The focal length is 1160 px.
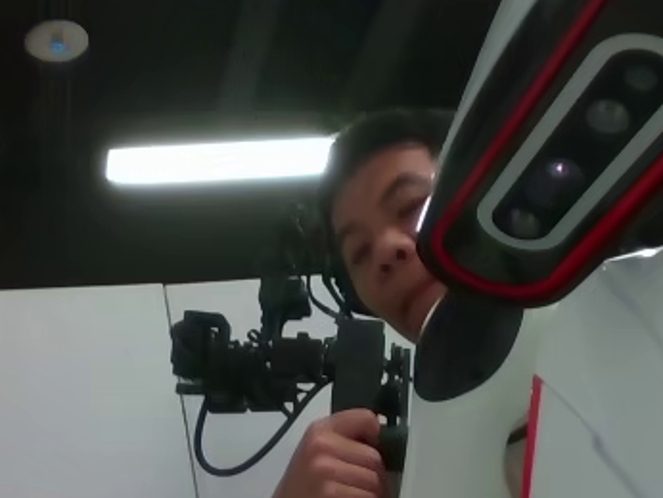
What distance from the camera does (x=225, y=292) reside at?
1624 mm

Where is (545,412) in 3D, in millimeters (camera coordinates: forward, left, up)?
(435, -80, -62)

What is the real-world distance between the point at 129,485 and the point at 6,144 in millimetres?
2886

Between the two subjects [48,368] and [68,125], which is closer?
[48,368]

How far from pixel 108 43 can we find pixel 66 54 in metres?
0.137

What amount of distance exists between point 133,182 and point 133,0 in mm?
830

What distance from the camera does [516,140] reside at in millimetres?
331

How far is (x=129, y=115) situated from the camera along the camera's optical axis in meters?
4.117

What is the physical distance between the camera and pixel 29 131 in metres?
4.047

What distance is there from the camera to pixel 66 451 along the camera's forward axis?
1415 millimetres

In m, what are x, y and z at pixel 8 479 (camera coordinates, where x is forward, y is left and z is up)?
(1.373, 0.383, -0.275)

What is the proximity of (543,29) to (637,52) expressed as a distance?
0.025m

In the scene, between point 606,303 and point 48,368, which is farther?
point 48,368

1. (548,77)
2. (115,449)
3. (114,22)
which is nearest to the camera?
(548,77)

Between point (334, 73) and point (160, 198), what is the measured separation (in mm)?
813

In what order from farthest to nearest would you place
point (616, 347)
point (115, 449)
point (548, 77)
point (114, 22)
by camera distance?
point (114, 22) → point (115, 449) → point (616, 347) → point (548, 77)

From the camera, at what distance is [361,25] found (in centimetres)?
397.2

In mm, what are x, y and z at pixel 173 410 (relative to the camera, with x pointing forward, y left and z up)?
(1488, 203, -208)

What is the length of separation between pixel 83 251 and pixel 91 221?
212mm

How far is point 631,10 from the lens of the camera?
294mm

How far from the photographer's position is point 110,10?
3.659m

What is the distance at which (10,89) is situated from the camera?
12.621 ft

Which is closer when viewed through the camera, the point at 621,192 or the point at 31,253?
the point at 621,192
